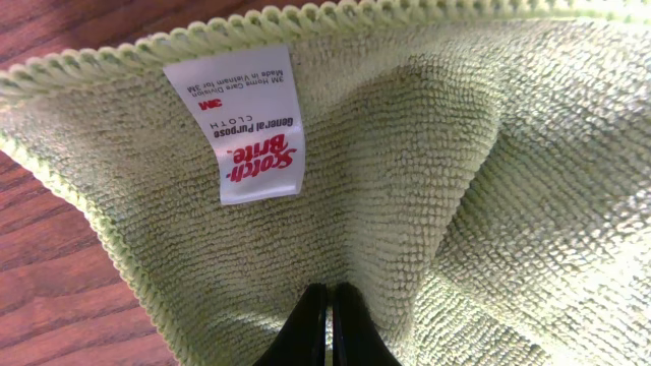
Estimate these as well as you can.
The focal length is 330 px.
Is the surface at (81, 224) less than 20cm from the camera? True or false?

true

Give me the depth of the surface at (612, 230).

about 8.4cm

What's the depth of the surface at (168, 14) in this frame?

about 7.5cm

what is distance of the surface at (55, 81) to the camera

about 7.3cm

